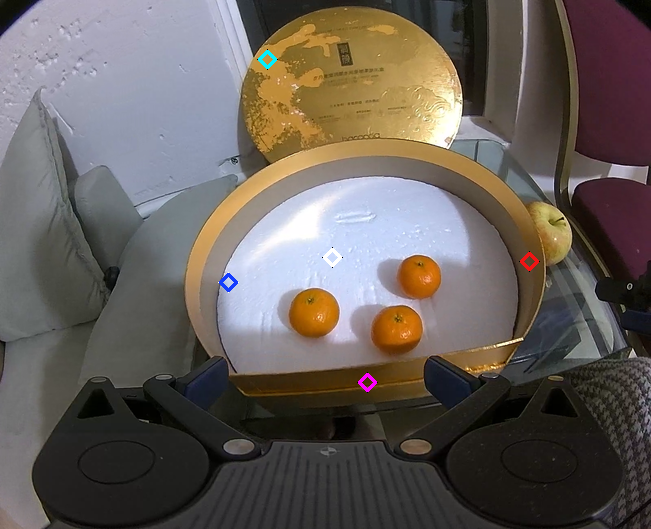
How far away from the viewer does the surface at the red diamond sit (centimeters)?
approx. 25.4 centimeters
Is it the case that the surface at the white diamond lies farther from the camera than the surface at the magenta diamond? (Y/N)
Y
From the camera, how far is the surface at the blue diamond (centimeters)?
approx. 35.9 centimeters
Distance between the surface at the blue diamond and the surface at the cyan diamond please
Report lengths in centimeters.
approx. 37.9 centimeters
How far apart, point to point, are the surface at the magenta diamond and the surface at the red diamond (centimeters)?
approx. 19.9 centimeters
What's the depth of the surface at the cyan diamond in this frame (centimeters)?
approx. 39.7 centimeters
